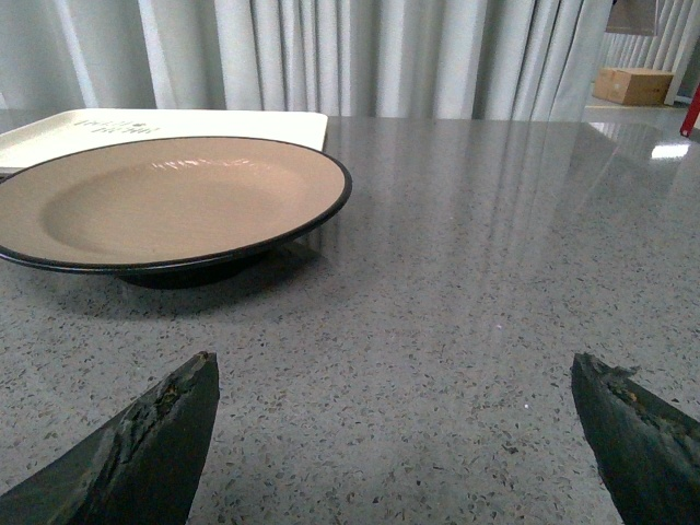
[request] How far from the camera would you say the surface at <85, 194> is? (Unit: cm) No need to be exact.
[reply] Roughly 30 centimeters.
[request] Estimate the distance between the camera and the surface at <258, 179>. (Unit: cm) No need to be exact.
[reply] Roughly 34 centimeters.
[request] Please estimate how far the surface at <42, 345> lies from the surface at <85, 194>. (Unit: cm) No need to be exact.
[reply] Roughly 12 centimeters.
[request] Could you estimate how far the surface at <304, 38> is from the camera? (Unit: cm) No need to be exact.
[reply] Roughly 64 centimeters.
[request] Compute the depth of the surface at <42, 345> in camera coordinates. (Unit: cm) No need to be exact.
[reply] Roughly 22 centimeters.
